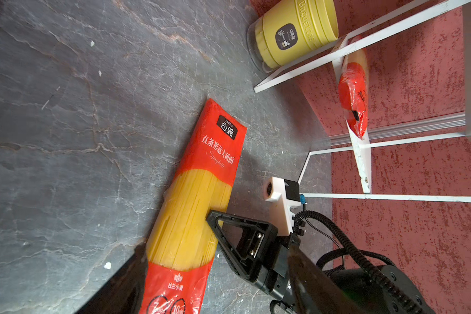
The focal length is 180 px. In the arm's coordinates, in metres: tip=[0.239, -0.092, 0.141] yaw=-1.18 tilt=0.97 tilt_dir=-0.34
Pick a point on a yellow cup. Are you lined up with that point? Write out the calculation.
Yellow cup: at (298, 26)
Where the gripper would land if lowered vertically: (126, 226)
Gap right in the image ≈ 0.230 m
Gap up in the image ≈ 0.314 m
Image right, in the arm's axes = (cos(yaw), sin(yaw)) = (cos(-1.18), sin(-1.18)) = (0.381, -0.925)
Image up, in the arm's axes = (-sin(yaw), cos(yaw)) = (0.925, 0.381)
Move = gap right × image right + gap up × image up = 0.230 × (0.381, -0.925) + 0.314 × (0.925, 0.381) = (0.378, -0.093) m
New position = tip + move = (0.239, -0.092) + (0.378, -0.093) = (0.617, -0.185) m
Length of the move = √(0.378² + (-0.093)²) = 0.389 m
Lined up (within 0.02 m)? 0.389 ≥ 0.02, so no
